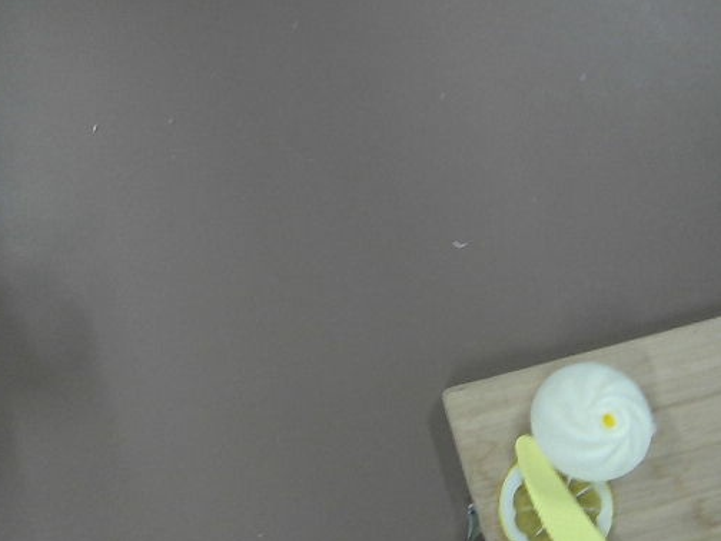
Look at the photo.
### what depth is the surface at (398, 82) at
about 40.9 cm

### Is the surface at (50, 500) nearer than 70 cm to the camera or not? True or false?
true

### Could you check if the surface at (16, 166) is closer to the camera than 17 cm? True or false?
false

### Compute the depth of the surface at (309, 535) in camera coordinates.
about 35.9 cm

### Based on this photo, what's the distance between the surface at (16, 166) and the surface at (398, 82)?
about 23.8 cm

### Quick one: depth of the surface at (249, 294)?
about 38.8 cm

